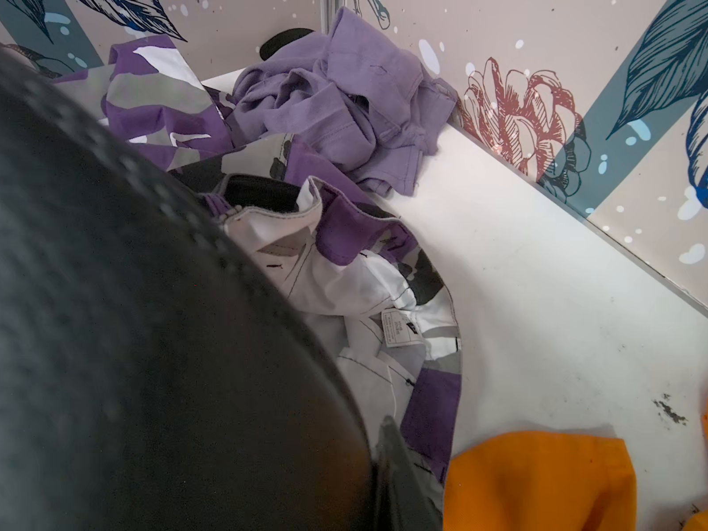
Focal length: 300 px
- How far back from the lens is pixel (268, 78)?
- 0.465 metres
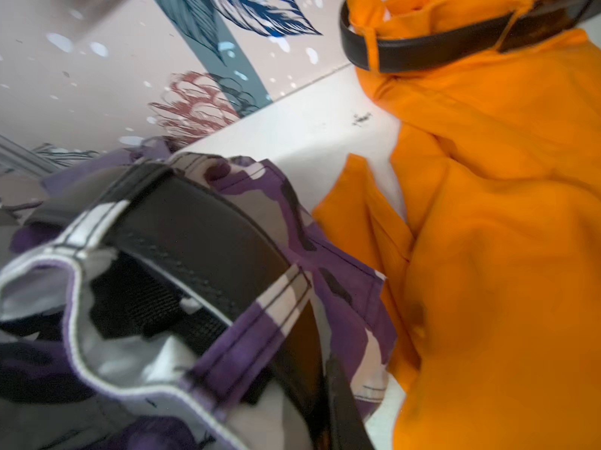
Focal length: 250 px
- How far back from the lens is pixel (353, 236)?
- 0.268 metres
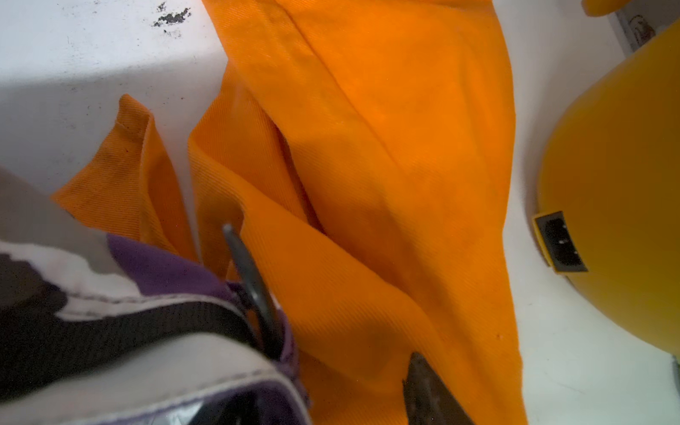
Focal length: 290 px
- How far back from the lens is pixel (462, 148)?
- 0.141 metres
